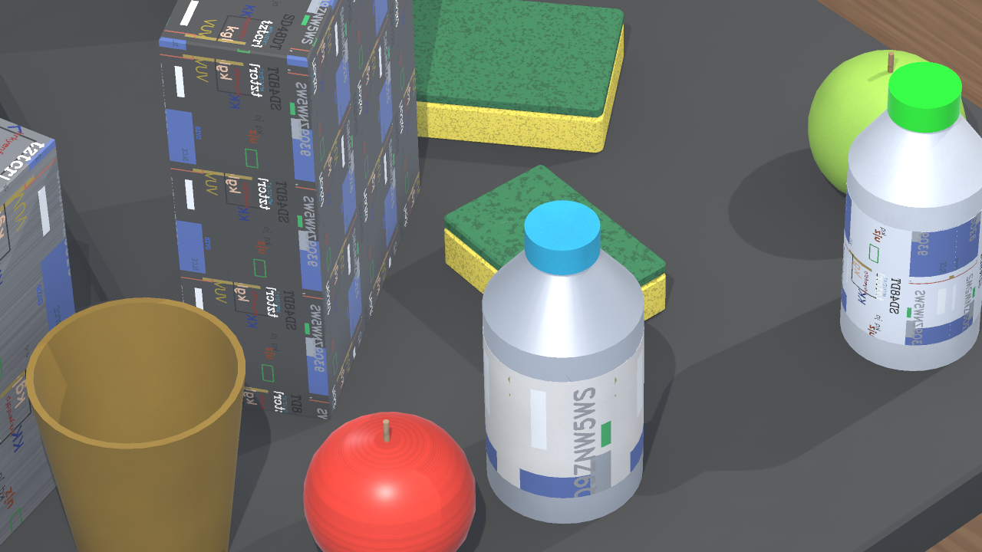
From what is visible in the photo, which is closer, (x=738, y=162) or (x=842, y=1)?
(x=738, y=162)

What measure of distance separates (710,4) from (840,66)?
0.449 ft

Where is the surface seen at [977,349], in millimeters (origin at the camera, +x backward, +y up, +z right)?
(-1805, -32, 208)

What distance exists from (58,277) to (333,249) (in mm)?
118

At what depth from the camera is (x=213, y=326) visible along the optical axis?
1.680 metres

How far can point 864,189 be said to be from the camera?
5.721 ft

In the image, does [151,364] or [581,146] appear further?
[581,146]

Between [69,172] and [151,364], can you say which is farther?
[69,172]

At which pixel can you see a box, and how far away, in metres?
[291,177], 1.692 metres

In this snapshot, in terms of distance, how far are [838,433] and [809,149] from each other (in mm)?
183

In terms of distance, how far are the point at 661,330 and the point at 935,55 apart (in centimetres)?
137.5

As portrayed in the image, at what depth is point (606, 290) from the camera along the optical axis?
1.674 meters

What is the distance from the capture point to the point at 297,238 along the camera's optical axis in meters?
1.713

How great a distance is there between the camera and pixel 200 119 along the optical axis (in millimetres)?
1683

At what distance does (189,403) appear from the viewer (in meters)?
1.712

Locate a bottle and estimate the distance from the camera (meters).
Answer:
[914,227], 1.741 meters

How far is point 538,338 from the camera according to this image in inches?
65.75

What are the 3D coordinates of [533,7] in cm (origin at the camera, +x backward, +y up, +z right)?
(-194.0, 12.4, 2.0)

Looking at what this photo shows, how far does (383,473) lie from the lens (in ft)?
5.476
